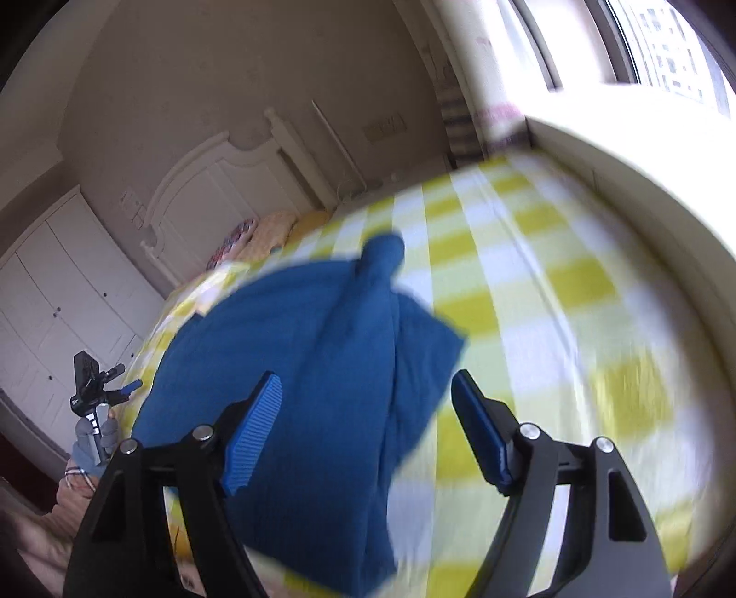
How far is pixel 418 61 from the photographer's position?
30.68 inches

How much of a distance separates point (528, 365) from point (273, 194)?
134.7 cm

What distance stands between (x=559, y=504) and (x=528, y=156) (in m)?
0.492

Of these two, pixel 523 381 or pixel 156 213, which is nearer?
pixel 523 381

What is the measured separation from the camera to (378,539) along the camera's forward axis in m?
0.131

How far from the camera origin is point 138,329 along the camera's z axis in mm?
1702

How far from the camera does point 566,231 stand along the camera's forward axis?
9.44 inches

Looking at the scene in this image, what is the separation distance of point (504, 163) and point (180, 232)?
5.878 ft

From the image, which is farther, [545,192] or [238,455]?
[545,192]

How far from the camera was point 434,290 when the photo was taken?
28.8cm

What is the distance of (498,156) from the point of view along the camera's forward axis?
42.3 centimetres

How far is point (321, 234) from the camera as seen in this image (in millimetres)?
572

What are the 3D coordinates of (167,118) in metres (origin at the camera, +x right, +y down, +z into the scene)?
(-1.083, -0.994, 0.987)

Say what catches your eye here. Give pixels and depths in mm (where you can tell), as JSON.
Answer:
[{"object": "sleeve", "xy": [382, 257]}, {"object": "white wardrobe", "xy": [60, 294]}, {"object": "white headboard", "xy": [211, 193], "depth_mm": 1272}, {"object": "pale ledge", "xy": [620, 152]}, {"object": "bed", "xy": [551, 284], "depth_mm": 212}]

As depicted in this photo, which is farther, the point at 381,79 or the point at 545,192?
the point at 381,79

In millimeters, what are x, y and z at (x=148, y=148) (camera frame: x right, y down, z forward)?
(-1304, -920, 1104)

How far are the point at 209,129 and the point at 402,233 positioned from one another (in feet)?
4.271

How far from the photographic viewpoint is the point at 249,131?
1.056 metres
